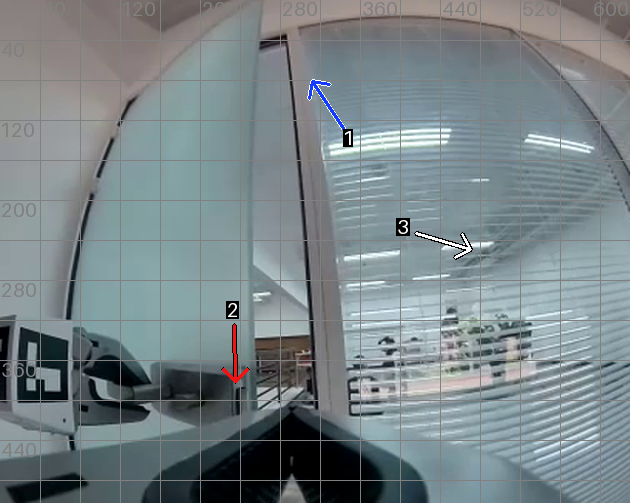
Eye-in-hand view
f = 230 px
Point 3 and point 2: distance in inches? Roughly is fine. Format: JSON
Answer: {"answer_in": 19}
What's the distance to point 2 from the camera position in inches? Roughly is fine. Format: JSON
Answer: {"answer_in": 8}
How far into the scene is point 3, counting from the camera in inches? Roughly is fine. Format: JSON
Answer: {"answer_in": 17}
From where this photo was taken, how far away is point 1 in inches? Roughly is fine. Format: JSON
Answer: {"answer_in": 28}
